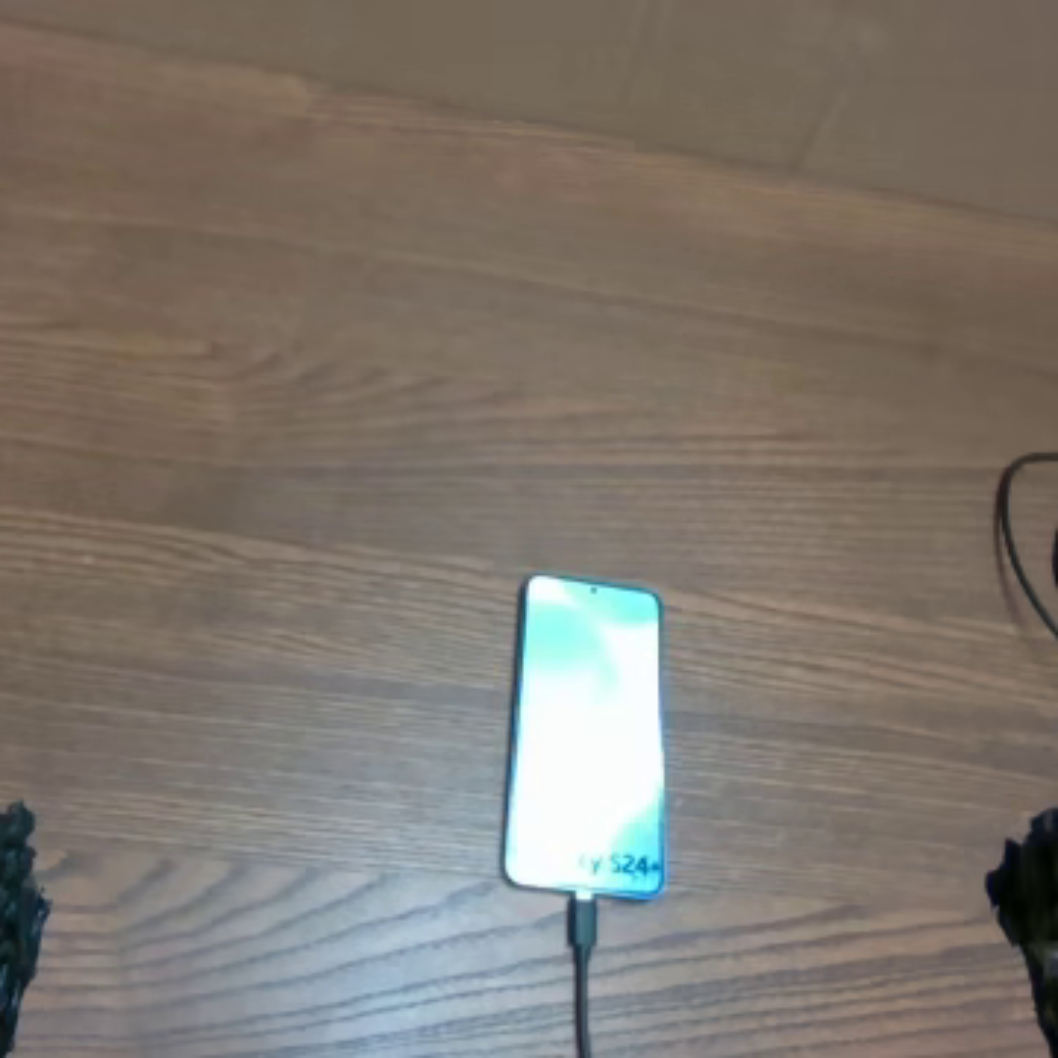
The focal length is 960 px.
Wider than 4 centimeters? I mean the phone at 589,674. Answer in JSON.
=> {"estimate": true}
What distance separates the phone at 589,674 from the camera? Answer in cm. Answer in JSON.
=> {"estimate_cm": 48.8}
